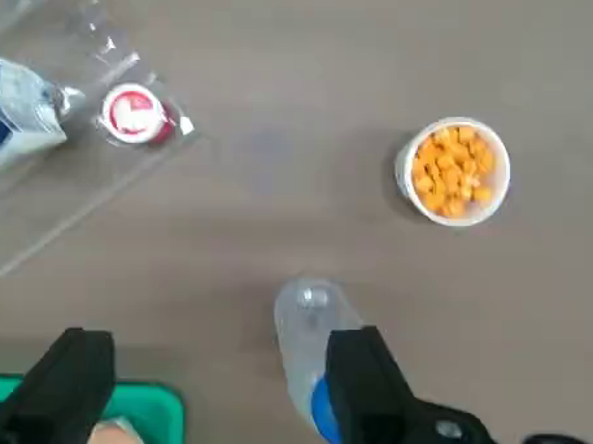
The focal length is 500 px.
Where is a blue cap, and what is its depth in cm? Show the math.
Position in the image: (317, 400)
Edges: (315, 384), (330, 443)
Size in the image = √((330 - 315)² + (443 - 384)²) = 61 px
True size ≈ 4.5 cm
Depth = focal length × true size / size in the image = 500 × 4.5 / 61 = 36.9 cm
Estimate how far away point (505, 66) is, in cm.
60.8
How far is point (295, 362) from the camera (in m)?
0.435
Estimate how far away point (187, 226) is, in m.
0.607
